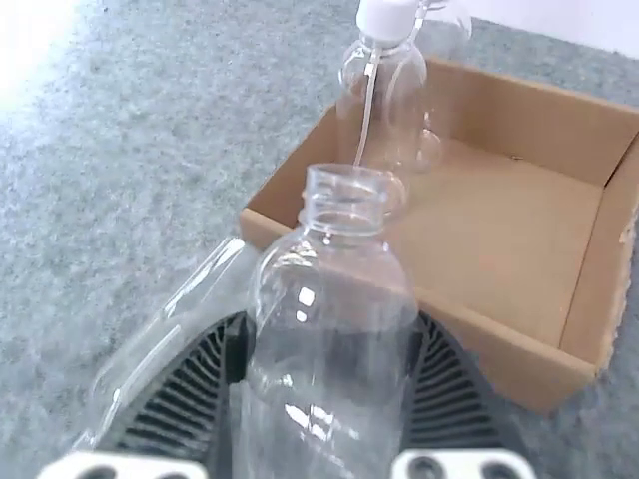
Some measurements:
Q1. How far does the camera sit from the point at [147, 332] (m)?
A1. 0.227 meters.

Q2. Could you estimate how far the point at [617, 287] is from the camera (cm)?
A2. 17.3 centimeters.

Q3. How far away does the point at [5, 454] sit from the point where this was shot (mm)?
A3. 195 millimeters.

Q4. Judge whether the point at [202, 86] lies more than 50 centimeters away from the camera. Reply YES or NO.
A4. NO.

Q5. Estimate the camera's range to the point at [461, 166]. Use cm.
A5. 28.4 centimeters.

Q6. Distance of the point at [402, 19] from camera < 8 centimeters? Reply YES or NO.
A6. NO.

